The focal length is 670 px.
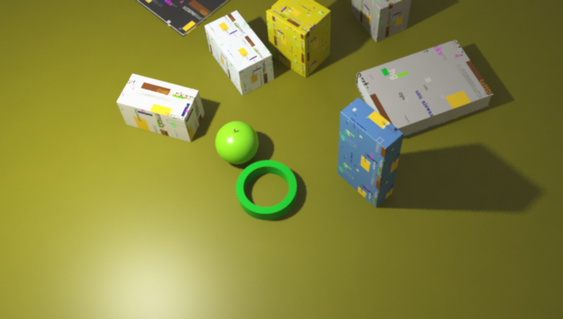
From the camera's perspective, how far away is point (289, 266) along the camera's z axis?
104.6cm

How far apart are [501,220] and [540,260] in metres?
0.085

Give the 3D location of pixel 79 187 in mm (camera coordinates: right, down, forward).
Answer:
(-345, 48, 1137)

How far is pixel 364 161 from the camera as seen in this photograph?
1.013 metres

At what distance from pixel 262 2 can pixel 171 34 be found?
0.633 feet

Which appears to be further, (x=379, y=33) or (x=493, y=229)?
(x=379, y=33)

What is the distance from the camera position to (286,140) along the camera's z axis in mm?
1165

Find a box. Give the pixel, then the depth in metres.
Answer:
(368, 151), 0.982 metres

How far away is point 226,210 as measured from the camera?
1.102 meters

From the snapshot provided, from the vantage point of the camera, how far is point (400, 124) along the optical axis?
1.129 m

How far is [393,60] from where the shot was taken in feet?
3.937

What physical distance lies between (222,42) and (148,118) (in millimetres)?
192

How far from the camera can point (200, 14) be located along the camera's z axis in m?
1.313

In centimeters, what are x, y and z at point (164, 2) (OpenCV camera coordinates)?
(-23.4, -31.5, 133.4)

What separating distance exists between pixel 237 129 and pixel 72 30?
45.5 centimetres

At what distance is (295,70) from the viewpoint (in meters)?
1.238

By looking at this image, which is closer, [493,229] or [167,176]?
[493,229]

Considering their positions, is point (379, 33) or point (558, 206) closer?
point (558, 206)
